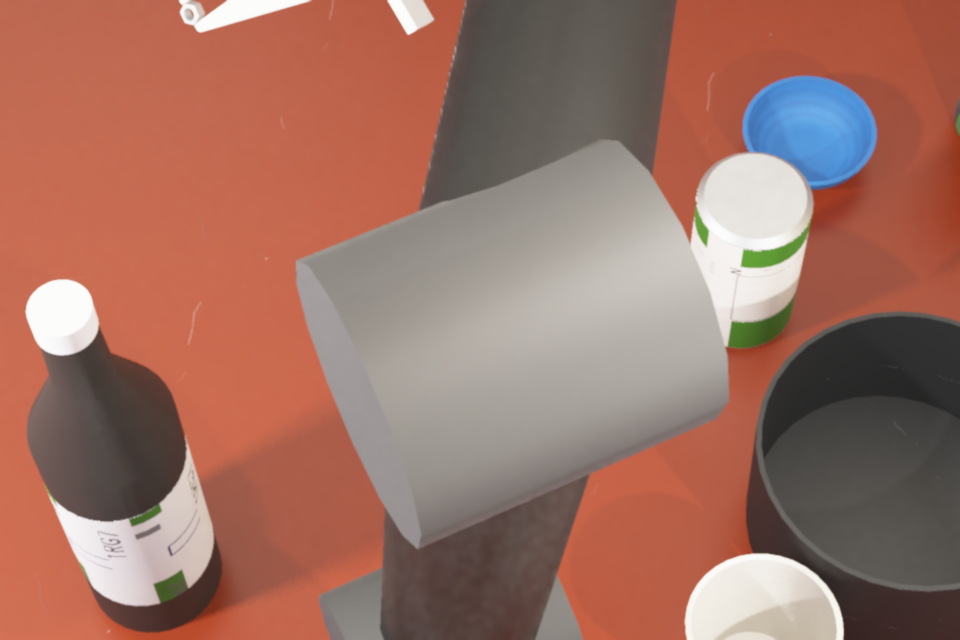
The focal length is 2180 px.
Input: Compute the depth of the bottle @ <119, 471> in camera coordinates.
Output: about 1.08m
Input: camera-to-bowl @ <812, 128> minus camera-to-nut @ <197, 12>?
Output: about 0.38m
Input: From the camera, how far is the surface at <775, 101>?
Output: about 1.40m
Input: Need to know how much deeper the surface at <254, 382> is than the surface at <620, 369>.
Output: about 0.71m
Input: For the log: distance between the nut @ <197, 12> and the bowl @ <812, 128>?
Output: about 0.51m
